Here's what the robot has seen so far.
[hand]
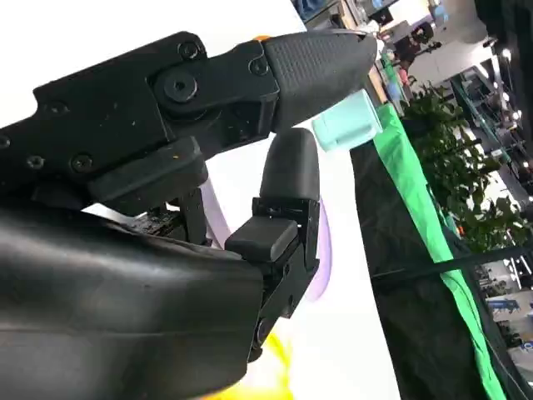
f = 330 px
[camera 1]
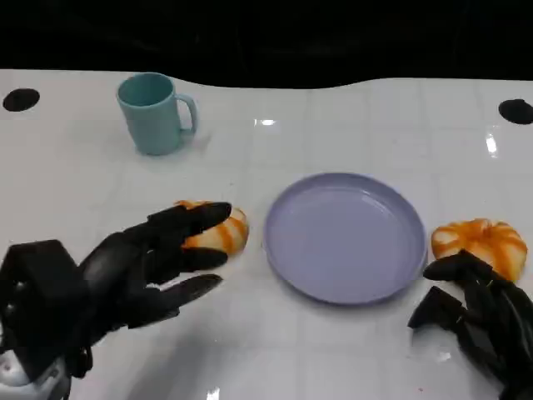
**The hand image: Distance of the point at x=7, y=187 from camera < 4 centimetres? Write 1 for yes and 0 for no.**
0

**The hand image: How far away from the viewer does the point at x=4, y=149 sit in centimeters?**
~5.4 centimetres

